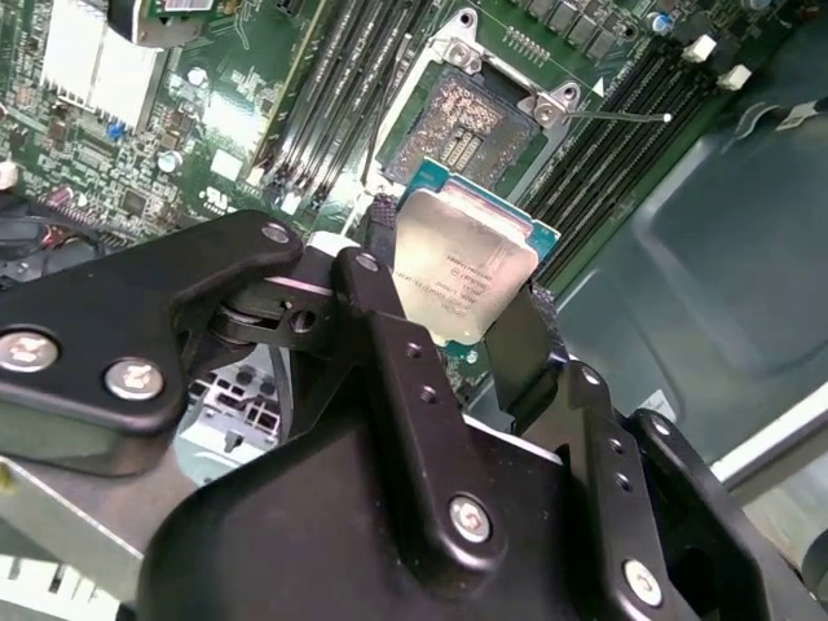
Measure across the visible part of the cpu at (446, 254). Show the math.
True span ~ 4.1 cm
Edge pixels: (396, 224), (515, 295)
Apparent span = sqrt((515 - 396)**2 + (295 - 224)**2) = 139 px
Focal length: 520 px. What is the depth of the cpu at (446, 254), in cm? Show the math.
Depth = focal length * true span / apparent span = 520 * 4.1 / 139 = 15.3 cm
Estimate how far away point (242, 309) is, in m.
0.10
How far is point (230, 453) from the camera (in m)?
0.25
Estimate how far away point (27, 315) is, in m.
0.06
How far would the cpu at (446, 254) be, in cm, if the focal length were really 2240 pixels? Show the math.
Depth = focal length * true span / apparent span = 2240 * 4.1 / 139 = 66.1 cm
